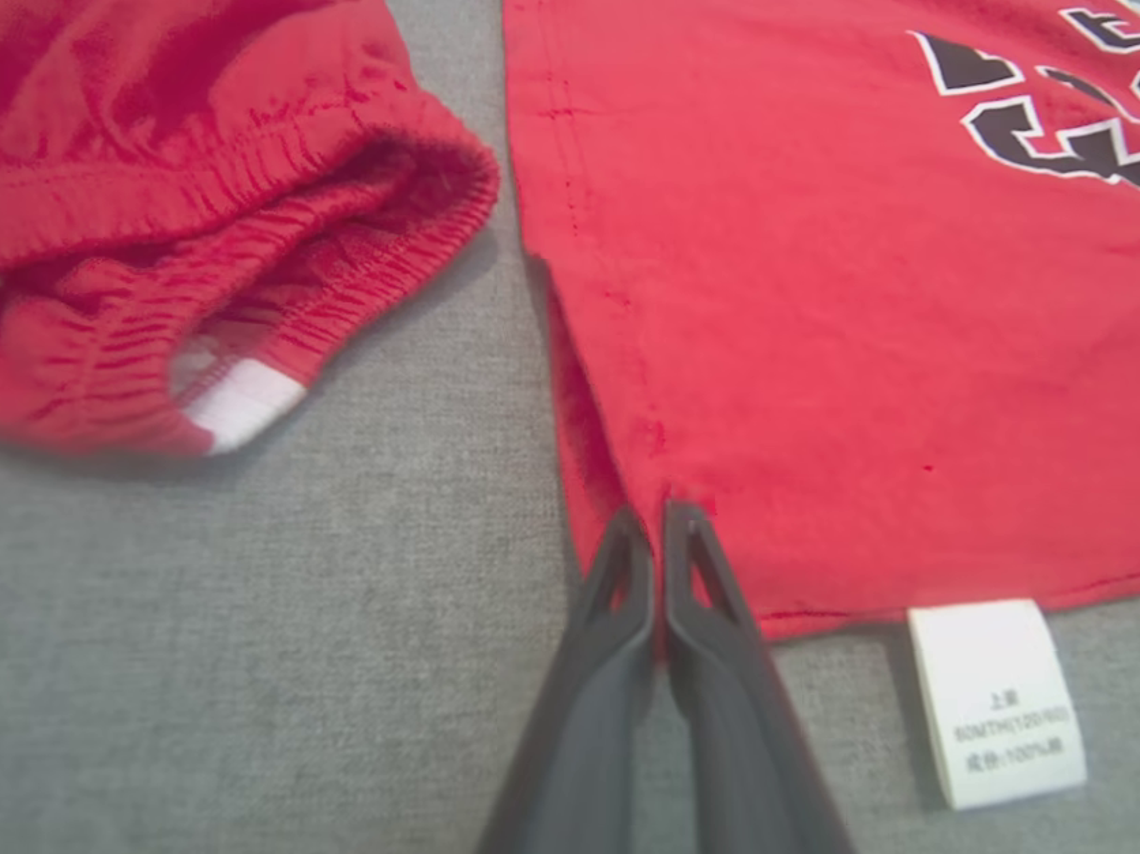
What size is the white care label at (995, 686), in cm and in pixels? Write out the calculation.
Physical span ≈ 3.2 cm
Edge pixels: (980, 604), (1016, 799)
Apparent span = √((1016 - 980)² + (799 - 604)²) = 198 px
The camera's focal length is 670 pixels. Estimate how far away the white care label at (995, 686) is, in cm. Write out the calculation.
Distance = focal length × physical span / apparent span = 670 × 3.2 / 198 = 10.8 cm
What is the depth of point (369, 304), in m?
0.130
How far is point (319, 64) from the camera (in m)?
0.137
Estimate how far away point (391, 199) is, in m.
0.141
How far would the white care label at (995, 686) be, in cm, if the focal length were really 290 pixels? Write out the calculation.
Distance = focal length × physical span / apparent span = 290 × 3.2 / 198 = 4.7 cm
